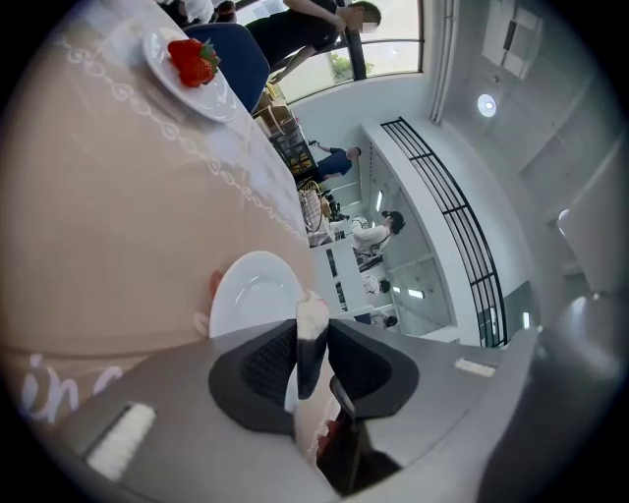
* **farther target (the spot at pixel [435, 143], the spot at pixel [434, 251]):** spot at pixel [435, 143]
* **further back: the spot at pixel [228, 276] or the spot at pixel [442, 292]:** spot at pixel [442, 292]
* **larger camera distance the spot at pixel [288, 239] or the spot at pixel [434, 298]:** spot at pixel [434, 298]
